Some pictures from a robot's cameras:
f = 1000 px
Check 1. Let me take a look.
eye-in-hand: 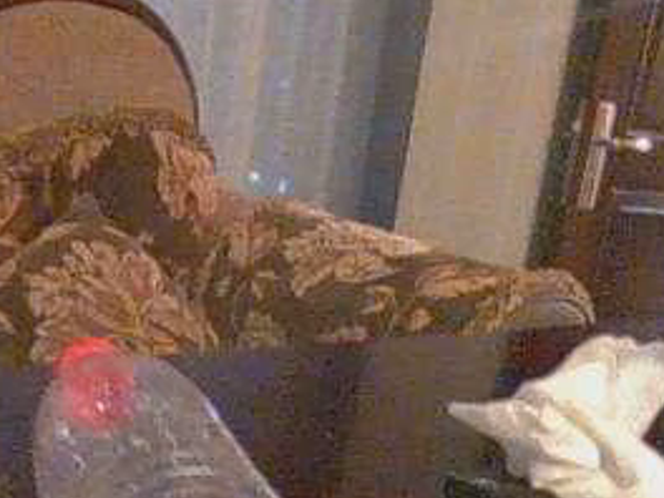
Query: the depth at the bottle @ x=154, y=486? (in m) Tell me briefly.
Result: Approximately 0.26 metres.
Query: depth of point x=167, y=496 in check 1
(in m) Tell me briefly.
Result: That's 0.26 metres.
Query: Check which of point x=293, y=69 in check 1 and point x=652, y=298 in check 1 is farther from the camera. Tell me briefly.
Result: That would be point x=293, y=69 in check 1.
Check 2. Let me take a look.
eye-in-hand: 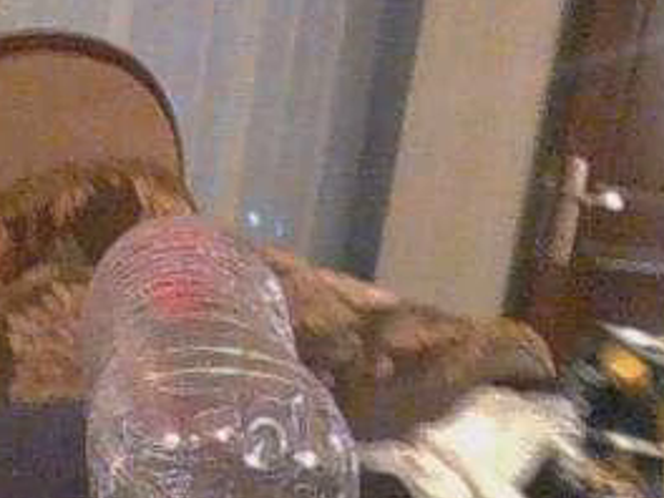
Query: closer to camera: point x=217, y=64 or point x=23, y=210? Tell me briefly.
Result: It's point x=23, y=210.
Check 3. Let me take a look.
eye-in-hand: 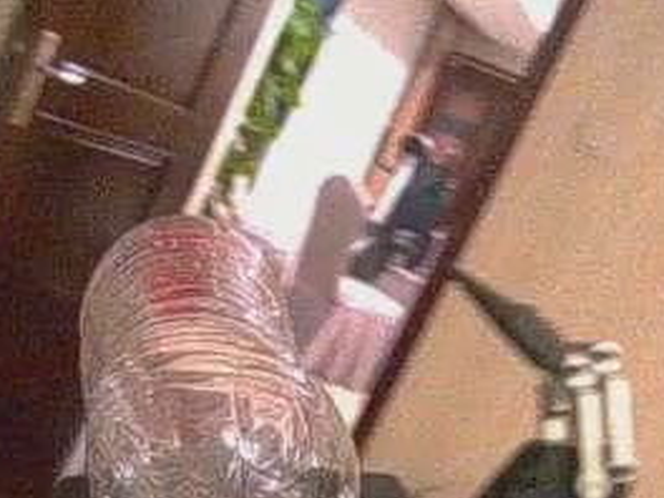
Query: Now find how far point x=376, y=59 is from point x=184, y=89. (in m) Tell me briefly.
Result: It comes to 1.13 metres.
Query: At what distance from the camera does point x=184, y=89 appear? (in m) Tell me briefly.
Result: The depth is 2.79 metres.
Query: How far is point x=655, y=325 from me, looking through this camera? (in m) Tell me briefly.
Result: 2.54 metres or so.
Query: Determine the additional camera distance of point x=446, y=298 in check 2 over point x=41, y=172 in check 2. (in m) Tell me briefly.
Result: Point x=446, y=298 in check 2 is 0.96 metres farther back.
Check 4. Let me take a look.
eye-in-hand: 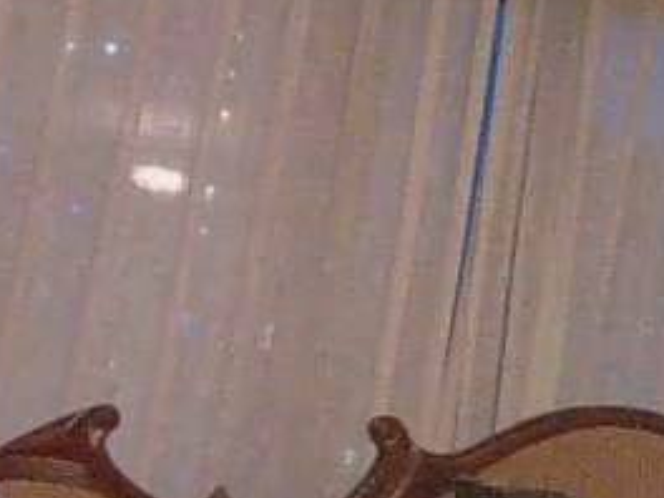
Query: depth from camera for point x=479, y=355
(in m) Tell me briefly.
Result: Approximately 2.74 metres.
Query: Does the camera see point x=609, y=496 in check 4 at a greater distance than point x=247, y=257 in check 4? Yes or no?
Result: no
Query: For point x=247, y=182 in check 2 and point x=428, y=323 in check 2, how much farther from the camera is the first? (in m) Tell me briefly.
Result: It's 1.52 metres deeper.
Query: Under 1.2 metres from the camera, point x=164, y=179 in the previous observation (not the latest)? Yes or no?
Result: no
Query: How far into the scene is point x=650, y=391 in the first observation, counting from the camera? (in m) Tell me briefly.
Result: Point x=650, y=391 in the first observation sits about 0.53 metres away.
